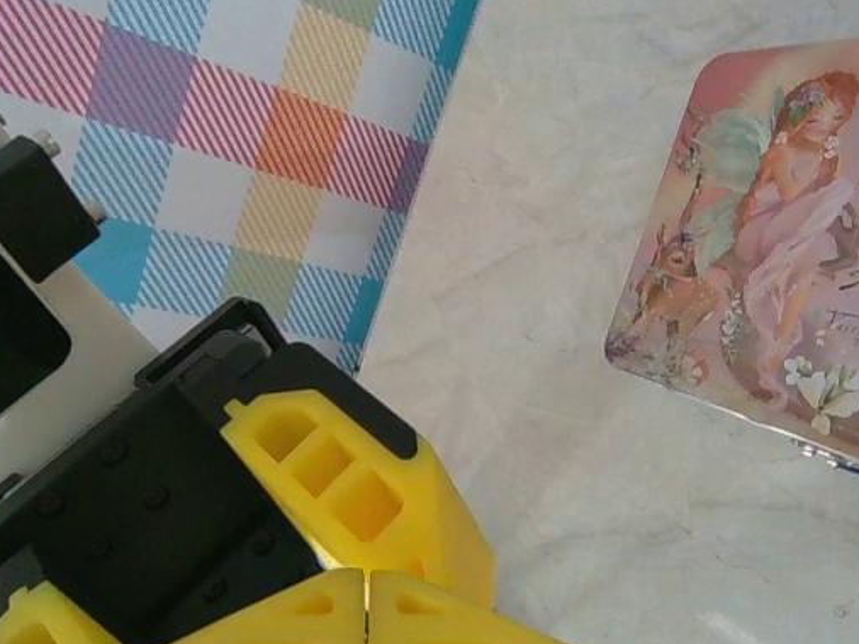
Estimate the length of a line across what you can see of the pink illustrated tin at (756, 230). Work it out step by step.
Physical size ≈ 18.8 cm
Endpoints: (756, 51), (756, 422)
Apparent size = 422 − 51 = 371 px
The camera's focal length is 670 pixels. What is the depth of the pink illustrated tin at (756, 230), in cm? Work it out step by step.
Depth = focal length × physical size / apparent size = 670 × 18.8 / 371 = 34.0 cm
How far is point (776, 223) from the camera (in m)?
0.317
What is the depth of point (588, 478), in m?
0.492
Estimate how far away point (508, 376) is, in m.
0.576
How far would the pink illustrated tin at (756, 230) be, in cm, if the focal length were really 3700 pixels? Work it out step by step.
Depth = focal length × physical size / apparent size = 3700 × 18.8 / 371 = 187.5 cm
